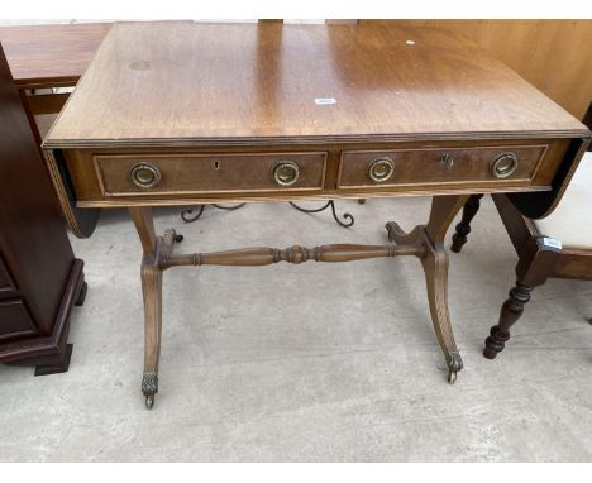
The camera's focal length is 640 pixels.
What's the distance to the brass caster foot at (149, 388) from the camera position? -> 130.6 centimeters
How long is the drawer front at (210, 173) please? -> 35.5 centimeters
